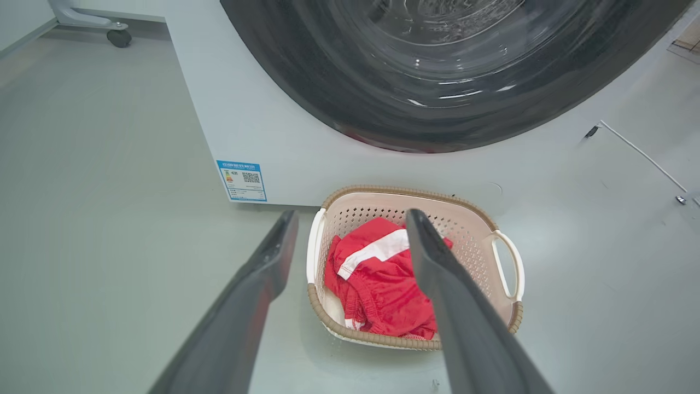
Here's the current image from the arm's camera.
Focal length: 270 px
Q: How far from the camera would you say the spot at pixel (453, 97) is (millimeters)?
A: I'd estimate 349 mm.
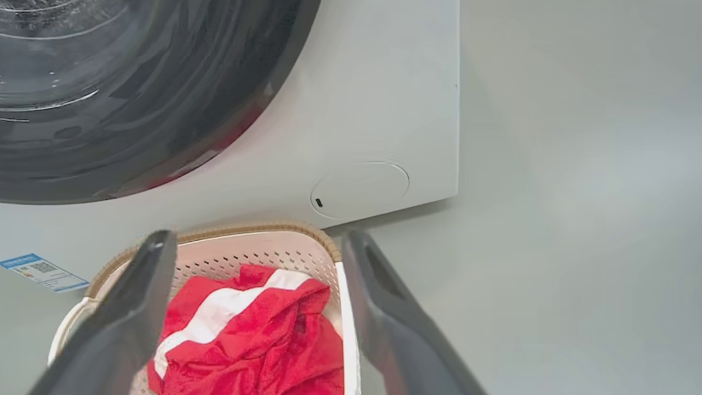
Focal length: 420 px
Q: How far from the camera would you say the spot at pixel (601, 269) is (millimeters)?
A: I'd estimate 462 mm.
